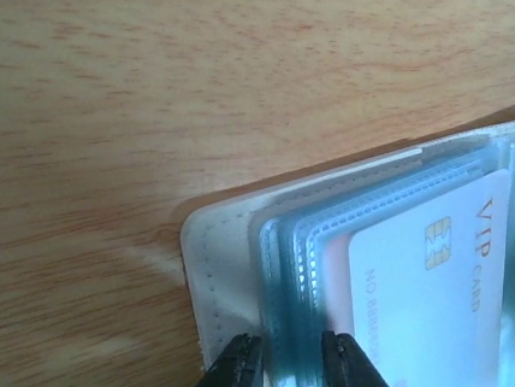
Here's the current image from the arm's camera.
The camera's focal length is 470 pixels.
[request] Is the gripper to the right or left of the white card @ (428, 265) in the image?
[reply] Left.
[request] Which direction, right or left, would a robot push the white card @ (428, 265) to get it to the card holder @ (254, 247)?
[reply] Left.
[request] If the gripper has to avoid the card holder @ (254, 247), which way should it move vertically in the image, up or down?
[reply] Down.
